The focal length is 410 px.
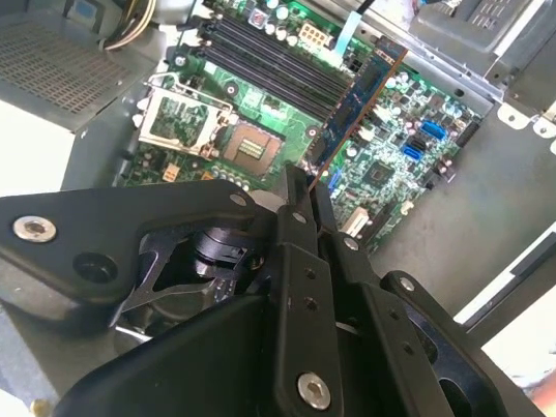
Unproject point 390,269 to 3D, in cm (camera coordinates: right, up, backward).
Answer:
(10.4, -5.6, -37.5)

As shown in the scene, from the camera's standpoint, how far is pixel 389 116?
332 mm

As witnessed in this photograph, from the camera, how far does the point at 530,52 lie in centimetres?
31.3

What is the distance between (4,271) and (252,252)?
6.3 cm

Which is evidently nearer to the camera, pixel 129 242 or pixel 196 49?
pixel 129 242

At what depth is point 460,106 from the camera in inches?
12.86

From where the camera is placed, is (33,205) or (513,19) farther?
(513,19)

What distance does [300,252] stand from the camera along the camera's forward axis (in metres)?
0.10

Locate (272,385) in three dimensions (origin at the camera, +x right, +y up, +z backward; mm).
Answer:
(-1, -27, -62)

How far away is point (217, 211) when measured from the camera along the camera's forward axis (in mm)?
105

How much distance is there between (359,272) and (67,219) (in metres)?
0.07

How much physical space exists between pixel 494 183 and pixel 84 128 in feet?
0.90

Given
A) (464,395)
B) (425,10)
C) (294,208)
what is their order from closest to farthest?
(464,395) < (294,208) < (425,10)

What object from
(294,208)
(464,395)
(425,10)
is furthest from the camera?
(425,10)

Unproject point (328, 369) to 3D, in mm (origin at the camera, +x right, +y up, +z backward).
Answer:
(9, -27, -69)

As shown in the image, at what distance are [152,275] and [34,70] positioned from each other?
7.36 inches

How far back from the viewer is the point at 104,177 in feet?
1.05

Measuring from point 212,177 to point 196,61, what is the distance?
0.319 ft

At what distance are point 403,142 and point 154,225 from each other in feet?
0.97

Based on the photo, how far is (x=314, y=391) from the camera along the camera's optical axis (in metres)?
0.06

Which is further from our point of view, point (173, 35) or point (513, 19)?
point (173, 35)

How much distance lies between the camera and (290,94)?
1.049 feet

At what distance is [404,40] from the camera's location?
0.31 m
